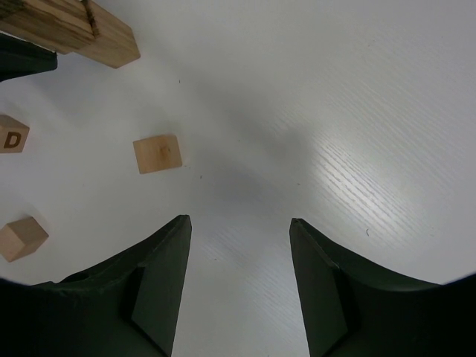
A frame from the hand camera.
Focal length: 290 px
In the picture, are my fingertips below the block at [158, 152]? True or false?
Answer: true
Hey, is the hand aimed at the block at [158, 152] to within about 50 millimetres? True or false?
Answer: false
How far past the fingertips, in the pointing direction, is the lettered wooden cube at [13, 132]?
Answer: 147 millimetres
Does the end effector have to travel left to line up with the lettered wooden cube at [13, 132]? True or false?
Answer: true
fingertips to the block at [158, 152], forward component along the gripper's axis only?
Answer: 103 millimetres
